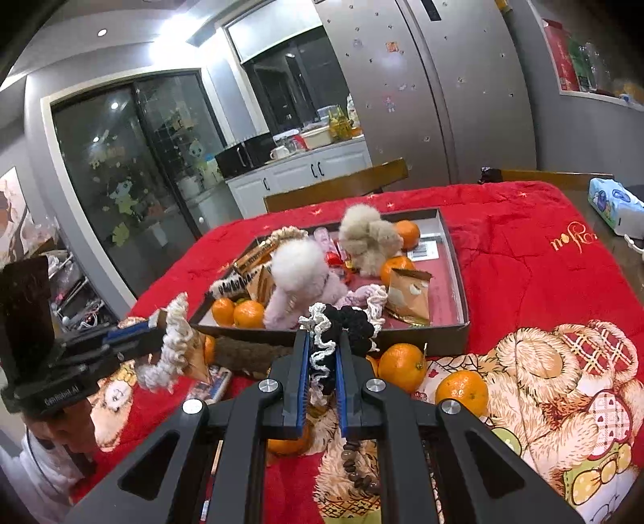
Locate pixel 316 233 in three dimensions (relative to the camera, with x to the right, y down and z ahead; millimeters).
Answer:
(-6, -60, 369)

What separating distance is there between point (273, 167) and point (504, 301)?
6.251 ft

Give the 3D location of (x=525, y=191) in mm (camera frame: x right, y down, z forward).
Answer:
(388, -156, 332)

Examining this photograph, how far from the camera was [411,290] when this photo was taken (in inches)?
8.20

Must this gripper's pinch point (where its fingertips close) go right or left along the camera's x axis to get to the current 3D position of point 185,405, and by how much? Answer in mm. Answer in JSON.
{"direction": "left", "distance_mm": 46}

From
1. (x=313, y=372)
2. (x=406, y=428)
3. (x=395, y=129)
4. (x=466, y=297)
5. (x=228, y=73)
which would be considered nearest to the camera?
(x=406, y=428)

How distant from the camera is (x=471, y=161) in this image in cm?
94.8

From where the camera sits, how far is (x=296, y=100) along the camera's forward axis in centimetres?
179.9

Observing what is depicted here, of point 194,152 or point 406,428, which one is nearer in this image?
point 406,428

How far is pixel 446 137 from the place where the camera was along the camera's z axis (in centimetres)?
93.6

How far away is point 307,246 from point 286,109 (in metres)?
2.222

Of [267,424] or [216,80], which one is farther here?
[216,80]

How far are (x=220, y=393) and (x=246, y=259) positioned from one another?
0.640 feet

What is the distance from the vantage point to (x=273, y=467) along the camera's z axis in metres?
0.147

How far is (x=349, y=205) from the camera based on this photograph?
518 mm

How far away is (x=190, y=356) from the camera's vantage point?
0.475 ft

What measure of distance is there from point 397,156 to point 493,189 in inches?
32.75

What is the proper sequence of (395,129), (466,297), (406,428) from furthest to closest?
(395,129)
(466,297)
(406,428)

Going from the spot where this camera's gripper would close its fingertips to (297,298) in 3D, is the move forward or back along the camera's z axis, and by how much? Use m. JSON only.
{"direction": "forward", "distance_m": 0.120}

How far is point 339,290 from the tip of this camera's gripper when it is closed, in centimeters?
13.4

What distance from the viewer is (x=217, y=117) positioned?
1.945 meters

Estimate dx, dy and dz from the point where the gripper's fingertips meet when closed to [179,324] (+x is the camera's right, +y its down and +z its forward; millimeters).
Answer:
(-94, -3, 12)

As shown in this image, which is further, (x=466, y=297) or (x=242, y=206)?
(x=242, y=206)

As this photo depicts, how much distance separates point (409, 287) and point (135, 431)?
35.8 centimetres

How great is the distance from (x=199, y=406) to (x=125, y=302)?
1670 mm

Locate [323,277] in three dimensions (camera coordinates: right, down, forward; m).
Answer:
(0.002, 0.003, 0.244)

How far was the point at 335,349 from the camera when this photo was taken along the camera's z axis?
10.9cm
